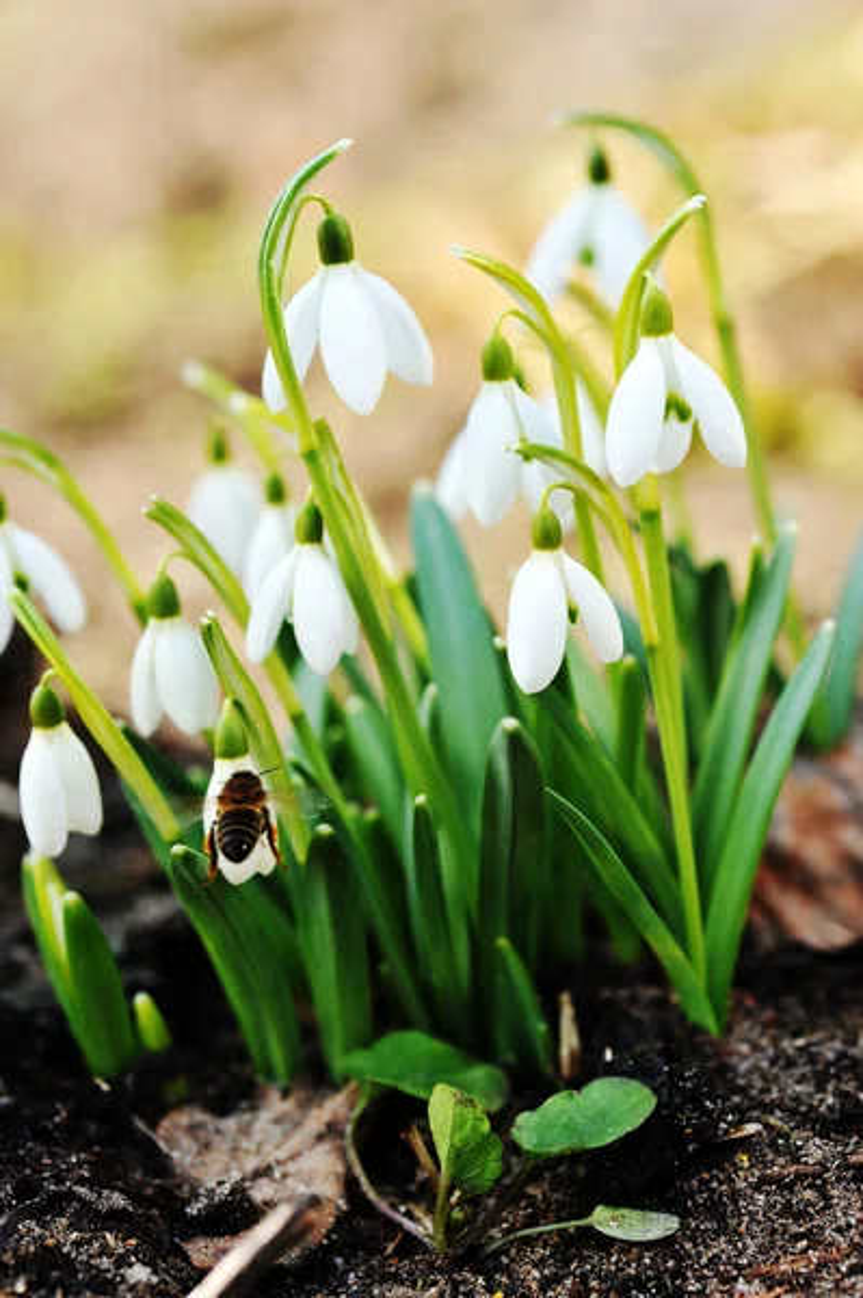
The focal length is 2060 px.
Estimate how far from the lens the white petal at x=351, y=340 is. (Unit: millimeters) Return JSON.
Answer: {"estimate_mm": 274}
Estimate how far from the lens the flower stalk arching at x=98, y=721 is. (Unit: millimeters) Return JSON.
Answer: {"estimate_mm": 298}
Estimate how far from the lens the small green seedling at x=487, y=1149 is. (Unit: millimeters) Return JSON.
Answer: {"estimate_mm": 291}
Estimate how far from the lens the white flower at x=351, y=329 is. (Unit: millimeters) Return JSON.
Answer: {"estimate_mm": 275}
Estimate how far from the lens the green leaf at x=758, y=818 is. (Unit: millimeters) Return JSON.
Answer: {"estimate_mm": 316}
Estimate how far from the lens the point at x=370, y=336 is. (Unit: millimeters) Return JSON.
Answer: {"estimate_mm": 275}
